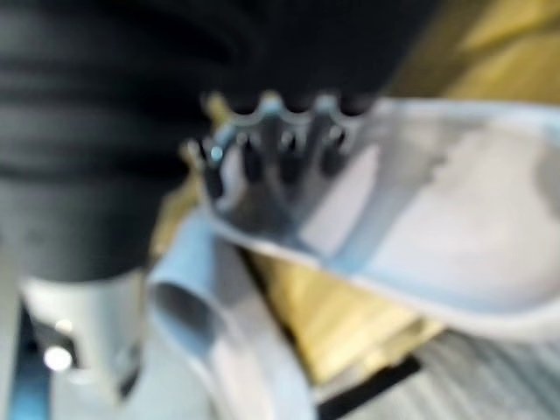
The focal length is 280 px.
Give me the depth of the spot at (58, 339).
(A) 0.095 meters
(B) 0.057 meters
(A) 0.095 meters
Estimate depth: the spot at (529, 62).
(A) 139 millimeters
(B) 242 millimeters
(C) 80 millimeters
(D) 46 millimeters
(A) 139 millimeters
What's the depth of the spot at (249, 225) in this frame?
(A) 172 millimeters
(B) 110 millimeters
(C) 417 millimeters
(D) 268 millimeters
(A) 172 millimeters
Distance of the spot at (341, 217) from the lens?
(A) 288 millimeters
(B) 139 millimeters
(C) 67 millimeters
(B) 139 millimeters
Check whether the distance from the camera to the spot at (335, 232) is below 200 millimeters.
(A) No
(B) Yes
(B) Yes
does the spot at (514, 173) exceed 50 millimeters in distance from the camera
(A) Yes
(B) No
(A) Yes
